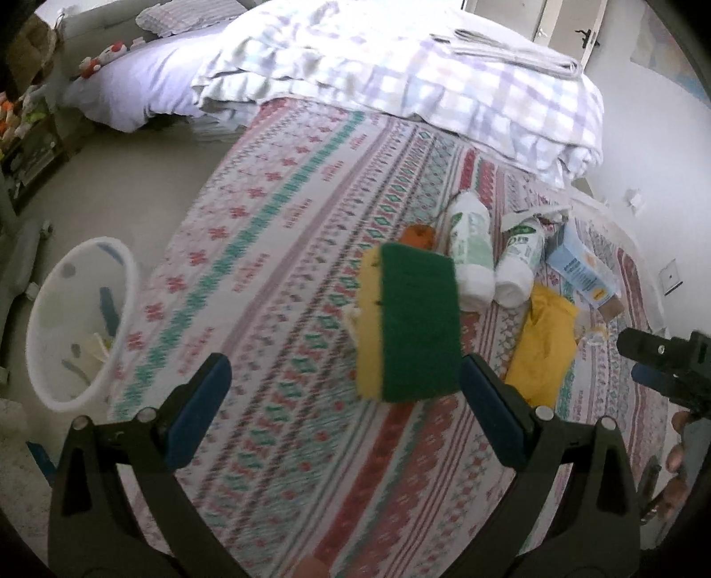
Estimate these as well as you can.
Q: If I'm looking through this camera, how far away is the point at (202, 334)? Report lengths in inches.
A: I'd estimate 6.6 inches.
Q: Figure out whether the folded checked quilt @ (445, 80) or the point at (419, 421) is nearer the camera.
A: That would be the point at (419, 421).
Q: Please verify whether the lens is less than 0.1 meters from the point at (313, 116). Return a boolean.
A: False
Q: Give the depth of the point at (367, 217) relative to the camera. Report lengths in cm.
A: 24.1 centimeters from the camera.
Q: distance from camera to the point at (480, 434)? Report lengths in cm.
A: I'd say 15.2 centimeters.
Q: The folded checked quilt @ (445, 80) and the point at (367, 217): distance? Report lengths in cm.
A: Best guess: 21.8 centimeters.
